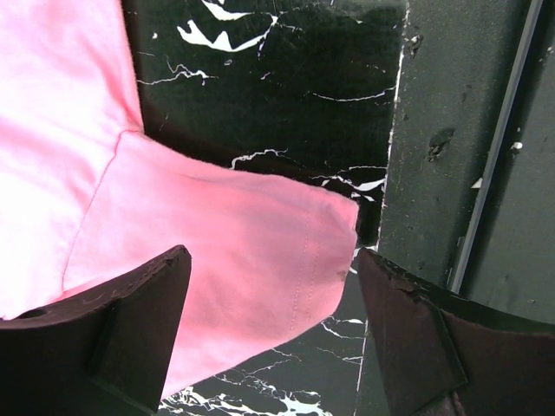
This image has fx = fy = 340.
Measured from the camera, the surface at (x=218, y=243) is 166 mm away.
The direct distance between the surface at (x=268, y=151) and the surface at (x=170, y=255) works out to 59 mm.
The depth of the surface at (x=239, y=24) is 126 mm.
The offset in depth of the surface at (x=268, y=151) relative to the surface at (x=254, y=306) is -27 mm.
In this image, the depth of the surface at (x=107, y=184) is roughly 165 mm.
